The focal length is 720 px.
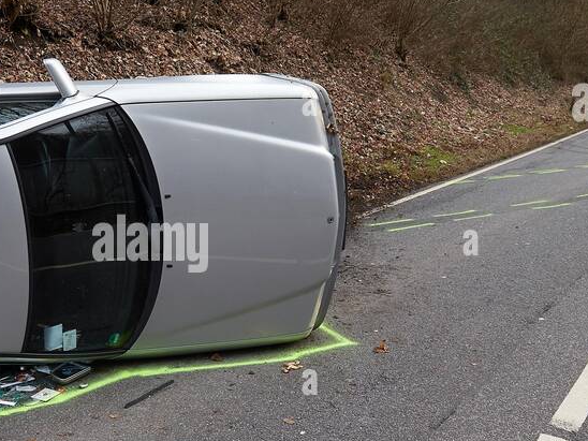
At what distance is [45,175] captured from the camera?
3.85 metres

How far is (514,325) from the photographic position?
5.66 metres

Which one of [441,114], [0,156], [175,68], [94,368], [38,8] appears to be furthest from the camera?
[441,114]

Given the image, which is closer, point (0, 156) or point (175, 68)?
point (0, 156)

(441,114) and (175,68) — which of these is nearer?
(175,68)

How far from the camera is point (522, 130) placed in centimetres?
1916

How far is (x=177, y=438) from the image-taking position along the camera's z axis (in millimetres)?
3668

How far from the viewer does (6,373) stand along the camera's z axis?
4.14 metres

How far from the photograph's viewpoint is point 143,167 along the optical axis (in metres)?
4.18

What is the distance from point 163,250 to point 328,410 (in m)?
1.32

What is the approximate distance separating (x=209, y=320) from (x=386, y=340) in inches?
54.3

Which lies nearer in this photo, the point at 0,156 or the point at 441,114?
the point at 0,156

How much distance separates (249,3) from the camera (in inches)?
621

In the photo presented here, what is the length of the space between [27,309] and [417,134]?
11983 millimetres

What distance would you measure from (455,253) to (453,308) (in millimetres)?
1594

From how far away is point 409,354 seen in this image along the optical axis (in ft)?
16.4

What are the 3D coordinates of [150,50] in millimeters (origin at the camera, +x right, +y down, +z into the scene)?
(-2380, -2756, 11928)

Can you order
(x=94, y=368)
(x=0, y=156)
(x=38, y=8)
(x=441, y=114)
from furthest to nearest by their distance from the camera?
1. (x=441, y=114)
2. (x=38, y=8)
3. (x=94, y=368)
4. (x=0, y=156)

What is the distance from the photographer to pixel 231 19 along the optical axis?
1484cm

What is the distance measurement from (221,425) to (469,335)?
2247 mm

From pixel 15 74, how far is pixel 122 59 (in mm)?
2353

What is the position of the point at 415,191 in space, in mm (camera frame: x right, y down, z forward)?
(1615, -362, 10713)

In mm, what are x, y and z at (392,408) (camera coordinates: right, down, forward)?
(540, 1078, 4217)
